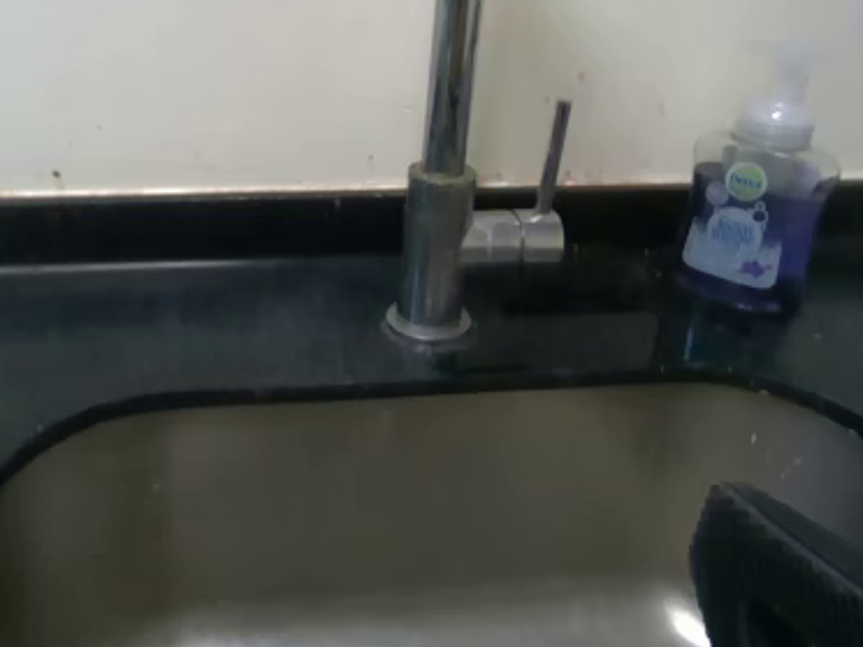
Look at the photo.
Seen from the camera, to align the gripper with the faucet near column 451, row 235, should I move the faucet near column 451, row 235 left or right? left
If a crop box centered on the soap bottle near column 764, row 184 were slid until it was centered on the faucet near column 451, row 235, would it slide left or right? left
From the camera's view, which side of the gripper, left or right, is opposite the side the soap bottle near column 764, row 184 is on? left
